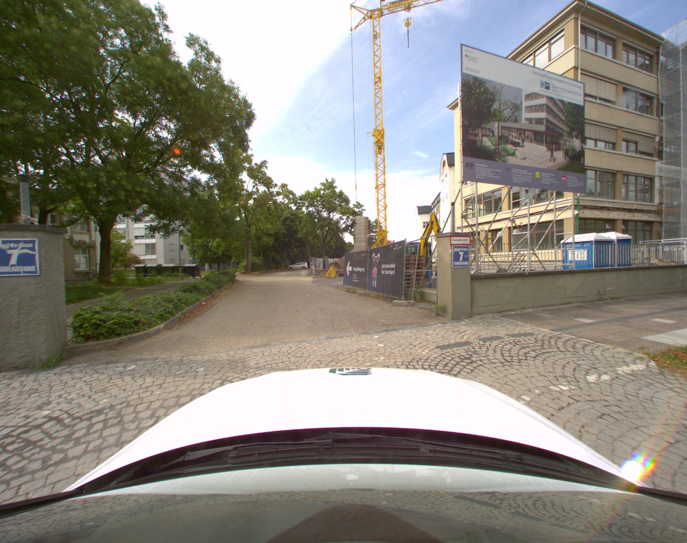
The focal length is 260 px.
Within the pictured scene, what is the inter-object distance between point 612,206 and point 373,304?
2681 centimetres

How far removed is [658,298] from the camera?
8154 millimetres

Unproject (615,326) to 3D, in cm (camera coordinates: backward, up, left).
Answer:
(-534, -113, -563)

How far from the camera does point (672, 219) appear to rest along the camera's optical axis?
23502 millimetres

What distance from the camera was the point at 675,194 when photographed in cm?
2323

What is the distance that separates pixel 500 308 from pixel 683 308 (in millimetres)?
4922

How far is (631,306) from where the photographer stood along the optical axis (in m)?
7.00

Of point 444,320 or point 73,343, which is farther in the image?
point 444,320

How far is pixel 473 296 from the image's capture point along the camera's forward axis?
6275 mm

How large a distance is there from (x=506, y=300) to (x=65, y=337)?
28.9 ft

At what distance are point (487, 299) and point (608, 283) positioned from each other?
484cm

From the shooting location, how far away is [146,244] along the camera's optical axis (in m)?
51.5

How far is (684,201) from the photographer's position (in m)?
22.9

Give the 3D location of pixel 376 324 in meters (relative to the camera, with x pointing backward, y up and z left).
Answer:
(-5.92, -1.18, -0.75)

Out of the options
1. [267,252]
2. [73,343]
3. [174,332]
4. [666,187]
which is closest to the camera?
[73,343]

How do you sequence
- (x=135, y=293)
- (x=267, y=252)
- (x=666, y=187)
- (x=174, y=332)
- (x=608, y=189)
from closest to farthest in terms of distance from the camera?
(x=174, y=332), (x=135, y=293), (x=608, y=189), (x=666, y=187), (x=267, y=252)

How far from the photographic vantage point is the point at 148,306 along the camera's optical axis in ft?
19.2

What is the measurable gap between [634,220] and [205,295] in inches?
1390

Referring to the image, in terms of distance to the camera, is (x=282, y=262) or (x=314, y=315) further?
(x=282, y=262)

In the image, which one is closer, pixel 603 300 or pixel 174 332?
pixel 174 332

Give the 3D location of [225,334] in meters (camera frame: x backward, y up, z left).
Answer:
(-5.46, -1.29, 2.45)

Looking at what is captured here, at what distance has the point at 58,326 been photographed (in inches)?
154

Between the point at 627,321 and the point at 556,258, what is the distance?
3.53m
